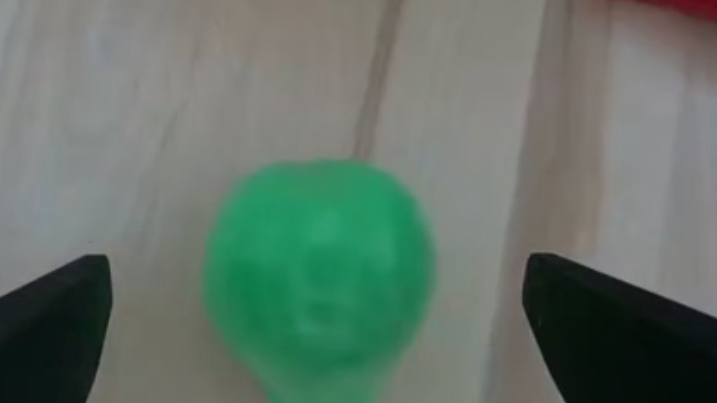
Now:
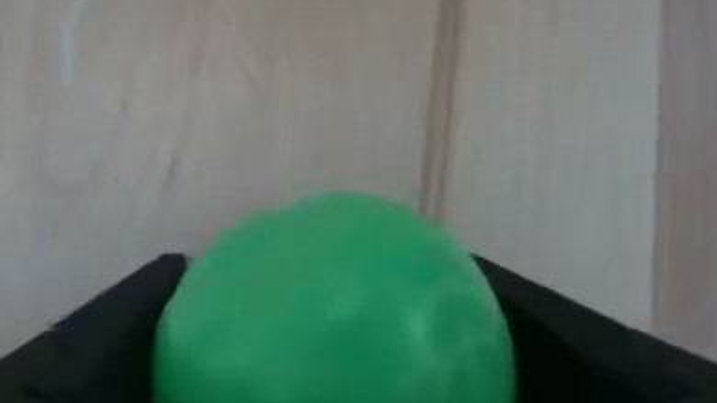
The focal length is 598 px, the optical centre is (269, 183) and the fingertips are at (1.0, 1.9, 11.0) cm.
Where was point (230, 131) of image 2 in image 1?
[214, 110]
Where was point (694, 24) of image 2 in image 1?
[557, 71]
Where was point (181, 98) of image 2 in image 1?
[179, 82]
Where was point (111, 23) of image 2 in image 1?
[130, 20]
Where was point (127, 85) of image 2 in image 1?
[139, 70]
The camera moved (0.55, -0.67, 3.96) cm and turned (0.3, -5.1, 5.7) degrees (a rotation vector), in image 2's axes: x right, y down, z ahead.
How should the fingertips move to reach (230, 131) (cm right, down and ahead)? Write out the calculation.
In image 1: (214, 110)
Lens distortion: small
Without the rotation = (214, 110) rotated by (-0.3, 5.1, -5.7) degrees = (261, 117)
Parallax in x = 261 − 230 = 31 px
Pixels from centre = 261 − 269 = -8 px
Depth = (focal length × move right − pixels from centre × move ahead) / parallax = (598 × 0.55 − (-8) × 3.96) / 31 = (328.9 − (-31.68)) / 31 = 360.58 / 31 = 11.6 cm
Right of the camera = (x − centre x) × depth / focal length = (230 − 269) × 11.6 / 598 = -0.8 cm
Down from the camera = (y − centre y) × depth / focal length = (131 − 183) × 11.6 / 598 = -1.0 cm
Offset = (right, down, depth) − fingertips = (-0.8, -1.0, 11.6) − (1.0, 1.9, 11.0) = (-1.8, -2.9, 0.6) cm
If I closed now, would that point be between the fingertips? no
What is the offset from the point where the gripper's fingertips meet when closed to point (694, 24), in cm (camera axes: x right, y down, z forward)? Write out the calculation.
In image 1: (557, 71)
Lens distortion: small
Without the rotation = (557, 71) rotated by (-0.3, 5.1, -5.7) degrees = (612, 37)
Parallax in x = 612 − 694 = -82 px
Pixels from centre = 612 − 269 = 343 px
Depth = (focal length × move right − pixels from centre × move ahead) / parallax = (598 × 0.55 − 343 × 3.96) / (-82) = (328.9 − 1358.28) / (-82) = -1029.38 / (-82) = 12.6 cm
Right of the camera ≈ 9.1 cm
Down from the camera ≈ -3.4 cm
Offset = (right, down, depth) − fingertips = (9.1, -3.4, 12.6) − (1.0, 1.9, 11.0) = (8.1, -5.3, 1.6) cm
If I closed now, would that point be between the fingertips? no
